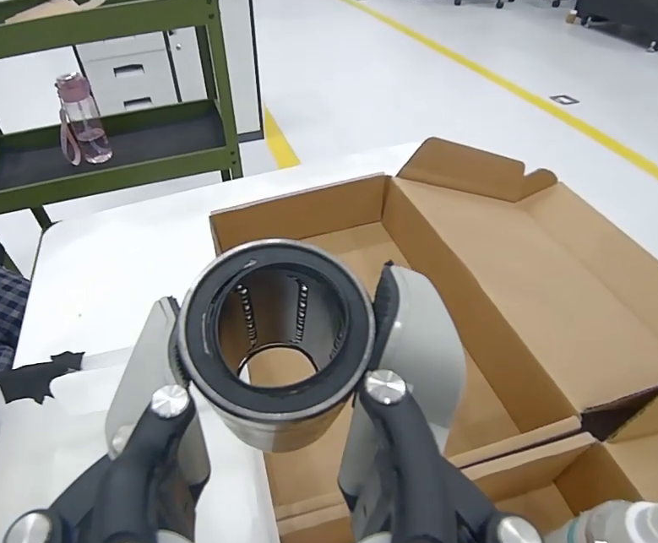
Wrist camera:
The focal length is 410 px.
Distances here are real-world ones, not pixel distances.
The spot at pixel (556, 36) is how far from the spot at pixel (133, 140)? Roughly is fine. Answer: ~3.46m
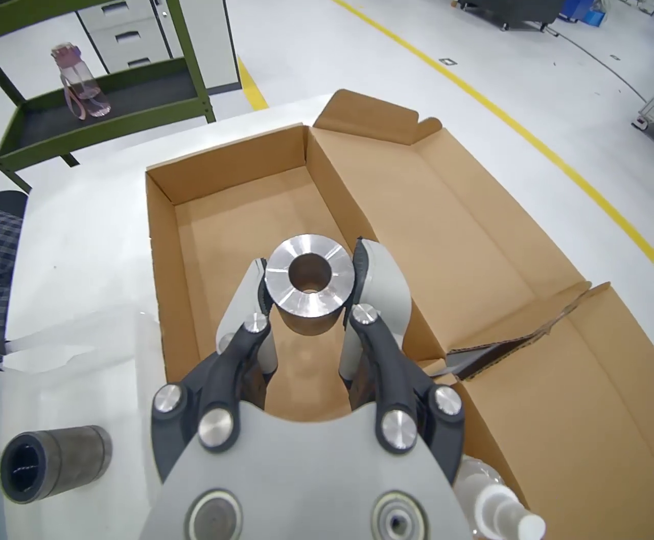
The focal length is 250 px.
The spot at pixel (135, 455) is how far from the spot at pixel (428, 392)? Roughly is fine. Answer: ~0.29m
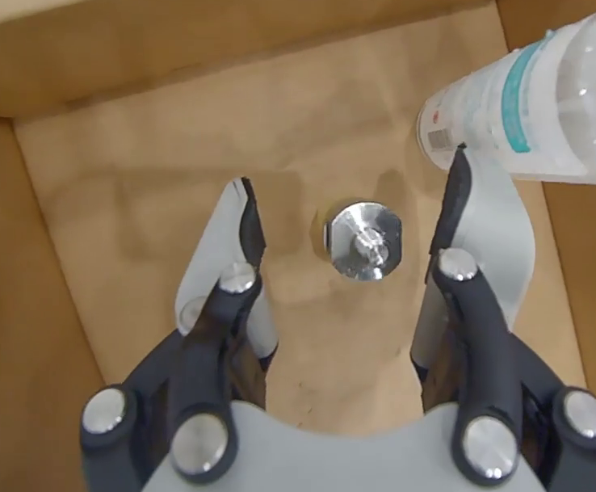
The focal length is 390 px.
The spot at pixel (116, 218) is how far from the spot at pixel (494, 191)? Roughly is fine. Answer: ~0.14m
